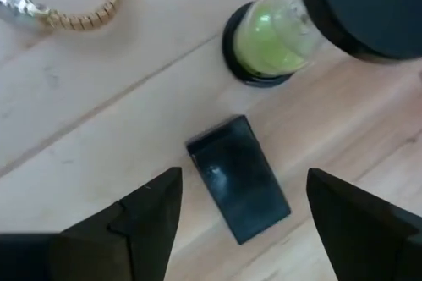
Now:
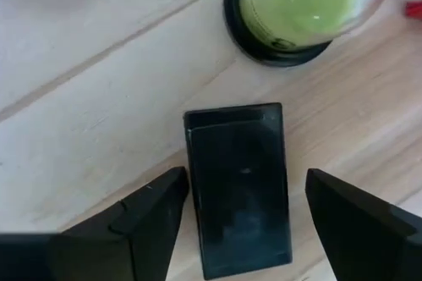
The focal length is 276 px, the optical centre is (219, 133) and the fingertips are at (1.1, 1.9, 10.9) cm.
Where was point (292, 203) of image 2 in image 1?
[280, 180]
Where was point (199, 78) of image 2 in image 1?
[207, 95]
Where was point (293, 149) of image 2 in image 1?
[275, 145]
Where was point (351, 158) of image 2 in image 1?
[315, 152]
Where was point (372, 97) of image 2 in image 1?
[328, 106]
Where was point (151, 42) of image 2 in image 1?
[173, 73]
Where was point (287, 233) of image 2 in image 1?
[283, 197]
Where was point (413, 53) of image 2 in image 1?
[354, 75]
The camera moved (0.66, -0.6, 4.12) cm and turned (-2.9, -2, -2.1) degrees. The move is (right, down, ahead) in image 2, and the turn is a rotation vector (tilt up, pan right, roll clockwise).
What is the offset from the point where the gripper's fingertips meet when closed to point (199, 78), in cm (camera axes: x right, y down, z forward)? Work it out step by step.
In image 1: (207, 95)
Lens distortion: small
With the camera's turn undone = (207, 95) rotated by (2.9, 2, 2.1) degrees = (218, 80)
Parallax in x = 218 - 199 = 19 px
Pixels from centre = 218 - 219 = -1 px
Depth = (focal length * move right - pixels from centre * move ahead) / parallax = (276 * 0.66 - (-1) * 4.12) / 19 = (182.16 - (-4.12)) / 19 = 186.28 / 19 = 9.8 cm
Right of the camera = (x - centre x) * depth / focal length = (199 - 219) * 9.8 / 276 = -0.7 cm
Down from the camera = (y - centre y) * depth / focal length = (78 - 133) * 9.8 / 276 = -2.0 cm
Offset = (right, down, depth) - fingertips = (-0.7, -2.0, 9.8) - (1.1, 1.9, 10.9) = (-1.8, -3.9, -1.1) cm
Is that point where the fingertips would close? no
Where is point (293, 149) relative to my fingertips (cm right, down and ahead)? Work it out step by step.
In image 1: (275, 145)
Lens distortion: small
With the camera's turn undone = (275, 145) rotated by (2.9, 2, 2.1) degrees = (285, 133)
Parallax in y = 133 - 149 = -16 px
Pixels from centre = 133 - 133 = 0 px
Depth = (focal length * move down - pixels from centre * move ahead) / parallax = (276 * (-0.6) - 0 * 4.12) / (-16) = (-165.6 - 0) / (-16) = -165.6 / (-16) = 10.3 cm
Right of the camera = (x - centre x) * depth / focal length = (293 - 219) * 10.3 / 276 = 2.8 cm
Down from the camera = (y - centre y) * depth / focal length = (149 - 133) * 10.3 / 276 = 0.6 cm
Offset = (right, down, depth) - fingertips = (2.8, 0.6, 10.3) - (1.1, 1.9, 10.9) = (1.7, -1.3, -0.6) cm
Is that point where the fingertips would close? maybe
